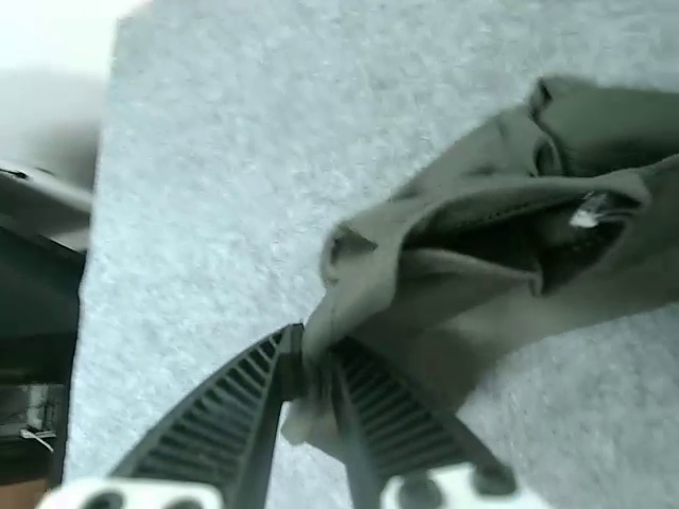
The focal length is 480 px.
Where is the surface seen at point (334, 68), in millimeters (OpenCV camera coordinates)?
(-2, -139, 357)

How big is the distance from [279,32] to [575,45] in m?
0.227

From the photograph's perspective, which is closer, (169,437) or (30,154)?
(169,437)

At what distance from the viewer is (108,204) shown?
0.462 meters

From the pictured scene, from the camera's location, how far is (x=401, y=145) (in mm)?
316

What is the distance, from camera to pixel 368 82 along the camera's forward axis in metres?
0.339

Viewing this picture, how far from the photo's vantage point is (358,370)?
114mm

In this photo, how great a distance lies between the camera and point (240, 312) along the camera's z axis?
1.173 feet

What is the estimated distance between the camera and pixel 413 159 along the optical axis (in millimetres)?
310

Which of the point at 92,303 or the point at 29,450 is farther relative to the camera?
the point at 29,450

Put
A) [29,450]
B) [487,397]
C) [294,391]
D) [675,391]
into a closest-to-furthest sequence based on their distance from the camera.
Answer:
[294,391] → [675,391] → [487,397] → [29,450]

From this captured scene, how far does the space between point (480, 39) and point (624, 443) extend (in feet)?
0.794

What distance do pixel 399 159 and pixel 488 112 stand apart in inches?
2.39

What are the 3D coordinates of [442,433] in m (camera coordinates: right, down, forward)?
(0.020, 0.033, 0.090)

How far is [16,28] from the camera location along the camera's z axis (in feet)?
2.070

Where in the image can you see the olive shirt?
(499, 256)

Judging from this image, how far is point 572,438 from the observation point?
0.238 metres

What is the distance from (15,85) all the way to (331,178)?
694 millimetres
